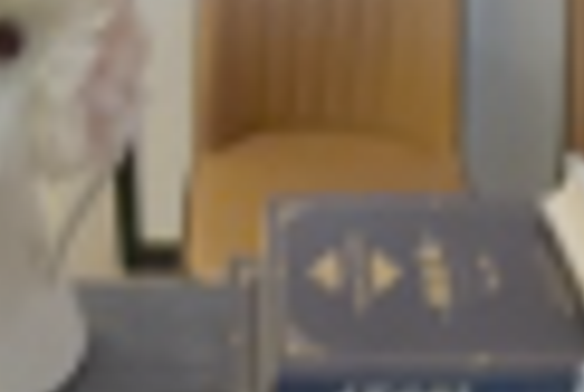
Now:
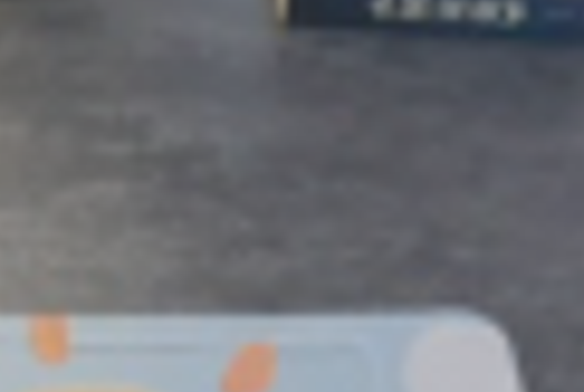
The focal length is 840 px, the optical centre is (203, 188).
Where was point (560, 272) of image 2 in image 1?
out of view
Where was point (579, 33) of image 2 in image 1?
out of view
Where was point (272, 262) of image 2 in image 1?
out of view
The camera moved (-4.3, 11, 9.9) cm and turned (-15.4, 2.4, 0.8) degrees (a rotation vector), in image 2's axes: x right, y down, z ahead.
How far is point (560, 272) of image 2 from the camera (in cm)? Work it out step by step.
In image 1: out of view, so can't triangulate
Depth ≈ 29.2 cm
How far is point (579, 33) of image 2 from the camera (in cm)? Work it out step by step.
In image 1: out of view, so can't triangulate
Depth ≈ 37.7 cm
